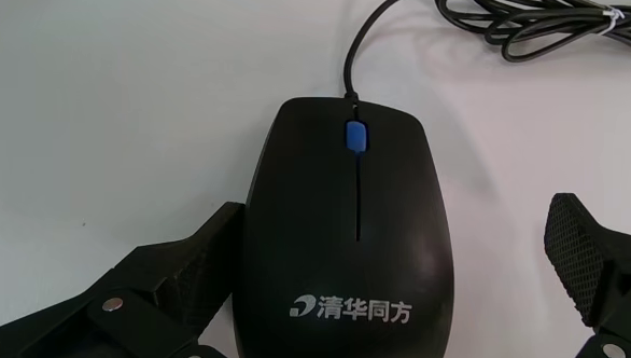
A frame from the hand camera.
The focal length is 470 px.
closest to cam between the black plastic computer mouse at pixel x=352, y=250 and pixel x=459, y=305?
the black plastic computer mouse at pixel x=352, y=250

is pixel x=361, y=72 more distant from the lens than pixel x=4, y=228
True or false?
true

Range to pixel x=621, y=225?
about 174 mm

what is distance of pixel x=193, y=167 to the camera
about 168 mm

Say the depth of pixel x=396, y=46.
about 205 mm

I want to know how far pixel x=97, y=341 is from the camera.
about 94 mm

